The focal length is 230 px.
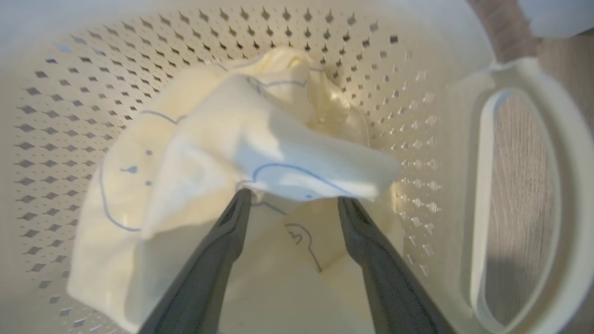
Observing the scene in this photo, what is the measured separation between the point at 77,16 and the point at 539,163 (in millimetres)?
437

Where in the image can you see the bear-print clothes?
[232,152]

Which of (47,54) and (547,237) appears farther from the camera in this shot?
(547,237)

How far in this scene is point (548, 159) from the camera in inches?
9.52

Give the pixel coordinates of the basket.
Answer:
[69,92]

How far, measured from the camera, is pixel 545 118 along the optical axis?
0.783 feet

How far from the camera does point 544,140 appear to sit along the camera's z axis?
0.242m

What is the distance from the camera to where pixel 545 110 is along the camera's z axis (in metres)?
0.236

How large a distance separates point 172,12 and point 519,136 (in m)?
0.348

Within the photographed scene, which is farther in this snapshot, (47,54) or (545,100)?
(545,100)

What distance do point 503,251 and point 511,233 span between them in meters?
0.023

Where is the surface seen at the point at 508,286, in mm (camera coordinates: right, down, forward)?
(254, 147, 255)

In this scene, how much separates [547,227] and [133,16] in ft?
1.443

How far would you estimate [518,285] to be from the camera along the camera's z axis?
0.252m

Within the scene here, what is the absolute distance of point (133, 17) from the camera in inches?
5.35

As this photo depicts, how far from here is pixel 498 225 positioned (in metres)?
0.247

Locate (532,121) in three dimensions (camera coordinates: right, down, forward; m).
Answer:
(0.266, -0.047, 0.240)

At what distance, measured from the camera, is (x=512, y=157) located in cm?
24.3
